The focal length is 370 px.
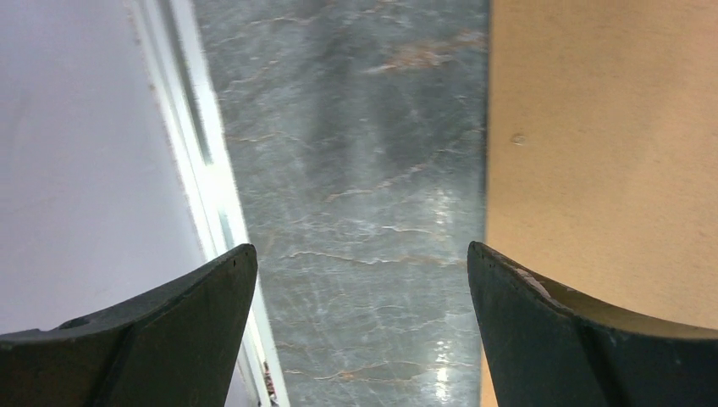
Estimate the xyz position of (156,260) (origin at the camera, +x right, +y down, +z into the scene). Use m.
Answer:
(-0.153, 0.041, 0.268)

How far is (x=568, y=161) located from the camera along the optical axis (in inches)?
6.02

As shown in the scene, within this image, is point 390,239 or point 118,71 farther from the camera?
point 118,71

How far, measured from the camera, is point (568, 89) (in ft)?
0.466

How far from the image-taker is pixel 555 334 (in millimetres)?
80

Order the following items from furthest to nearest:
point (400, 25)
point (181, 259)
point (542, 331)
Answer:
point (181, 259), point (400, 25), point (542, 331)

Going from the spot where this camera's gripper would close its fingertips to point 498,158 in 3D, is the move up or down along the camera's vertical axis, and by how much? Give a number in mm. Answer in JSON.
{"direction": "up", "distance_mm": 39}

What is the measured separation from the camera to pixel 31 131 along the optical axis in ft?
0.610

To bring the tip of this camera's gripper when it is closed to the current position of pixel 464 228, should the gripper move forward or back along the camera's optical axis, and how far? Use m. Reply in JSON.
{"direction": "forward", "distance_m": 0.033}

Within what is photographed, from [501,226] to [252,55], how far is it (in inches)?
5.66

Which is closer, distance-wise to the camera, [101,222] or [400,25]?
[400,25]

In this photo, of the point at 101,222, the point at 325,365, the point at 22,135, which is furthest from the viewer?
the point at 325,365

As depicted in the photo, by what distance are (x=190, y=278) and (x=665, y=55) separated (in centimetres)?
17.5

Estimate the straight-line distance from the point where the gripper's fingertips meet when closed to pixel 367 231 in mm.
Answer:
50

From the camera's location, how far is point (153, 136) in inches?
10.19

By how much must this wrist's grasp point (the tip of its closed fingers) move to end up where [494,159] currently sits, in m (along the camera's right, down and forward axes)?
(0.059, -0.038, 0.012)

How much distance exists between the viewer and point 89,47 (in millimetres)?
211

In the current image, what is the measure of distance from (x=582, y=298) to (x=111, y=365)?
3.99 inches

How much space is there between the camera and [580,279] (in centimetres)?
17.3

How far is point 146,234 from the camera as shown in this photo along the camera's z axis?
25.8cm

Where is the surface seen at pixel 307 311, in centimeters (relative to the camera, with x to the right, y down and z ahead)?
(-3.7, 6.9, 23.8)

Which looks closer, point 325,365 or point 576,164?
point 576,164

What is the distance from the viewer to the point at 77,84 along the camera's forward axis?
206 mm

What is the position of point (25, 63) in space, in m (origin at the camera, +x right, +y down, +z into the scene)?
(-0.170, -0.071, 0.182)

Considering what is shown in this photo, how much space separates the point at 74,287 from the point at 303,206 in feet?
0.472

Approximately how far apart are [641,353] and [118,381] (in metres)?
0.088

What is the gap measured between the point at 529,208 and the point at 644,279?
0.062 m
